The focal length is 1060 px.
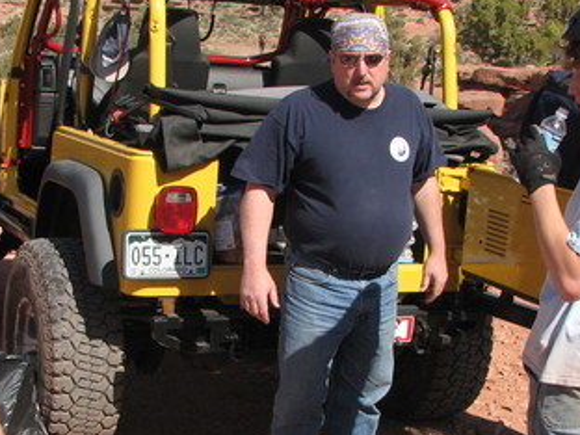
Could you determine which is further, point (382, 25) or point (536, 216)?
point (382, 25)

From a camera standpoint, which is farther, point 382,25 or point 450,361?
point 450,361

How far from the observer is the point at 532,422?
118 inches

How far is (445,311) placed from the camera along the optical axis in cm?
454

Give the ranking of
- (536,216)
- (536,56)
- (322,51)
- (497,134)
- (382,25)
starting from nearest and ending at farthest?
(536,216) → (382,25) → (322,51) → (497,134) → (536,56)

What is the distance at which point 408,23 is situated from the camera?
109 feet

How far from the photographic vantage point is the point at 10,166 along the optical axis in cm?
573

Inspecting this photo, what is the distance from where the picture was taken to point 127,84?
4637 millimetres

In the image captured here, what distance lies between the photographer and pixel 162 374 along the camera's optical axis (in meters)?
5.74

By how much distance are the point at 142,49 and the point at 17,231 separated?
1.42m

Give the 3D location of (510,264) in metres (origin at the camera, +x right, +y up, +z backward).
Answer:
(0.84, -0.18, -4.05)

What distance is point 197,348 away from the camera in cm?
410

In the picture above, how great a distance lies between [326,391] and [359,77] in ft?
3.79

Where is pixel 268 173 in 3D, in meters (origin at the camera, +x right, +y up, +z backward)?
(-0.07, 0.14, -3.58)

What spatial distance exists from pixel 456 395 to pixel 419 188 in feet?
4.88

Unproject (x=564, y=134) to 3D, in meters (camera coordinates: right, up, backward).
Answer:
(0.98, 0.29, -3.86)

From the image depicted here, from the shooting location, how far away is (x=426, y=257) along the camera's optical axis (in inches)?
169

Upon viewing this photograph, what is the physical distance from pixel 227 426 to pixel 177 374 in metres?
0.77

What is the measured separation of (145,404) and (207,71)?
1.74m

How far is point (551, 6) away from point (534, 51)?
4.79 m

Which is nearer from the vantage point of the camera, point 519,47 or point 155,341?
point 155,341

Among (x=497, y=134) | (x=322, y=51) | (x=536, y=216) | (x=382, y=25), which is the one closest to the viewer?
(x=536, y=216)

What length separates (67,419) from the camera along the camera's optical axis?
163 inches
